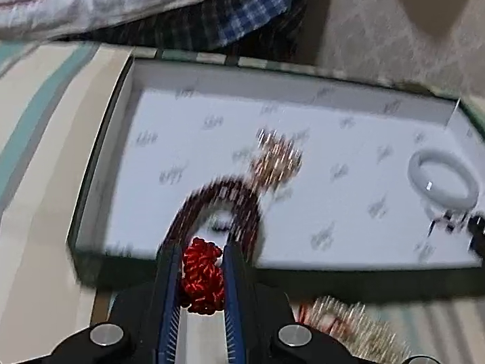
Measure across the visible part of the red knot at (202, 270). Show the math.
True size ≈ 2.3 cm
Edge pixels: (202, 238), (202, 314)
Apparent size = 314 − 238 = 76 px
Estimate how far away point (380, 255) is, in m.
0.25
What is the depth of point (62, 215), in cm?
24.7
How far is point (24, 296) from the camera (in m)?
0.20
